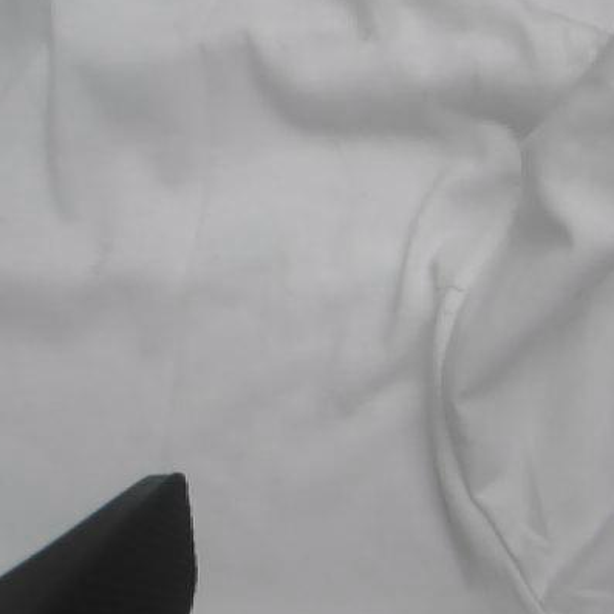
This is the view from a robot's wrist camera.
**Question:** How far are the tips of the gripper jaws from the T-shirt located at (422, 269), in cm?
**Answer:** 14.7 cm

